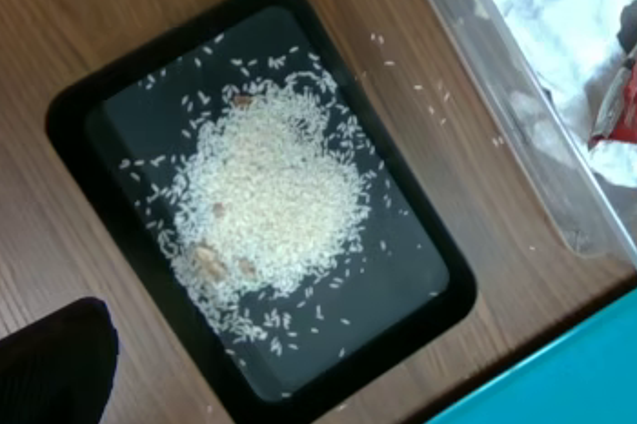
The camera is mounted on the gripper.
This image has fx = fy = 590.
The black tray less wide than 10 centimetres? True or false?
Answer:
false
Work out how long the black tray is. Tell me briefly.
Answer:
Probably 28.9 centimetres.
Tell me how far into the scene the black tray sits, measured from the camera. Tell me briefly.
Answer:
Looks like 40.8 centimetres.
